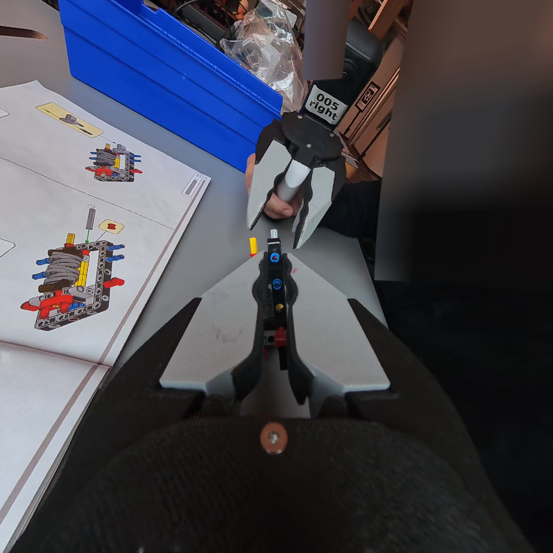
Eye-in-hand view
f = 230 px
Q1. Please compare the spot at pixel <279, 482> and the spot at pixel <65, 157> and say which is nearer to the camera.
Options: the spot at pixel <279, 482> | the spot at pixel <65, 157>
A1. the spot at pixel <279, 482>

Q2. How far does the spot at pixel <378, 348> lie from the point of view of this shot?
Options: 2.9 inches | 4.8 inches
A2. 2.9 inches

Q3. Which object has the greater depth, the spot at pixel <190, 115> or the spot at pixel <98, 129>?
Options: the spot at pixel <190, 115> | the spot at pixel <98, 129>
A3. the spot at pixel <190, 115>

